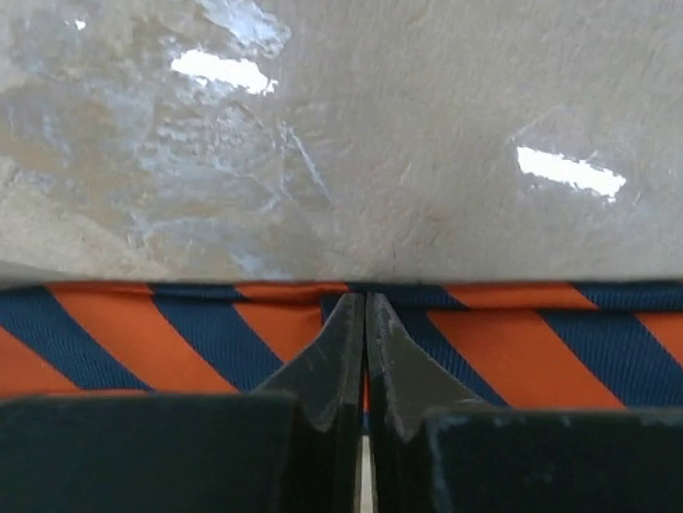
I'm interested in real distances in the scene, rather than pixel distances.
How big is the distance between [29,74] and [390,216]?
0.10 meters

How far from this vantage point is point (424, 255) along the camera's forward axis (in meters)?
0.15

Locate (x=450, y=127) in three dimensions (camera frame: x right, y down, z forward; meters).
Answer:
(0.026, -0.031, 0.128)

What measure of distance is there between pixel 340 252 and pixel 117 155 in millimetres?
65

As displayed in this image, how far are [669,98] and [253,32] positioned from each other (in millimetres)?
95

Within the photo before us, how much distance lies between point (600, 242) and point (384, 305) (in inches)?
2.33

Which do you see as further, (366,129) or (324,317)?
(324,317)

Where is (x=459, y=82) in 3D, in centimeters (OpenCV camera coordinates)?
(2.7, -4.0, 12.2)

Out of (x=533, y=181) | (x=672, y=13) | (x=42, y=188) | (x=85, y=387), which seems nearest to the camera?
(x=672, y=13)

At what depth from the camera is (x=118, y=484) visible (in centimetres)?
3.2

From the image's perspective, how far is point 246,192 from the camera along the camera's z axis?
147mm

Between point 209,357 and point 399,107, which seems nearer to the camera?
point 399,107

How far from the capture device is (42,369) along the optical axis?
0.594 ft

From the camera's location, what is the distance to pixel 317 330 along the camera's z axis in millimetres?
165

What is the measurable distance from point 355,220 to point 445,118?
36mm

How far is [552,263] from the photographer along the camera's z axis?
0.14m

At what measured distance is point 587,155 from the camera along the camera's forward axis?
0.414 feet

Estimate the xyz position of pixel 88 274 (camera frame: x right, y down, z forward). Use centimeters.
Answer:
(-7.8, 0.5, 17.2)

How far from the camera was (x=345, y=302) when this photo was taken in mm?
134

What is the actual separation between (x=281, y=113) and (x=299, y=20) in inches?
0.89

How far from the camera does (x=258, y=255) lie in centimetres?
15.8

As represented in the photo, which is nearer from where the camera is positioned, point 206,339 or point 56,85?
point 56,85

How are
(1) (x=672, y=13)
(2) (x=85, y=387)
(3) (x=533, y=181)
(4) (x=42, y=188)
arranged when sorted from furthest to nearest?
1. (2) (x=85, y=387)
2. (4) (x=42, y=188)
3. (3) (x=533, y=181)
4. (1) (x=672, y=13)
